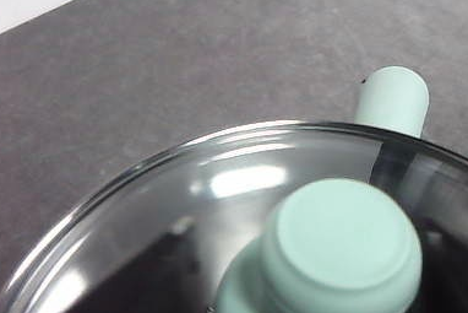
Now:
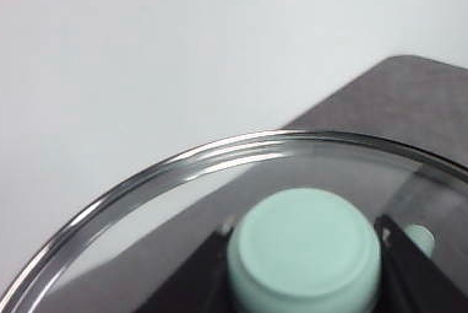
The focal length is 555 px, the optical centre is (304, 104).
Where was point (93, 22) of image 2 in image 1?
out of view
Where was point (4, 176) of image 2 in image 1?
out of view
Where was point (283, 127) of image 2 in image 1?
out of view
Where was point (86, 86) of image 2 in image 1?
out of view
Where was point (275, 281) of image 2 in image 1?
moved
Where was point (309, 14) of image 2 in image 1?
out of view
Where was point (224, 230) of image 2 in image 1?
on the gripper
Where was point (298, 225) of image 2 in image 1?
moved
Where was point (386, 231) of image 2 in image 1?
on the gripper
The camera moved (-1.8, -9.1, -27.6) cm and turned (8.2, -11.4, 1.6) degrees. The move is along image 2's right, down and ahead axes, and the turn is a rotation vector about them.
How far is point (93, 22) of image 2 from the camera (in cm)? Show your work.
In image 1: out of view, so can't triangulate
Depth by eye: about 61.8 cm
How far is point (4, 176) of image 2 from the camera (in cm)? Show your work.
In image 1: out of view, so can't triangulate
Depth by eye: about 59.3 cm
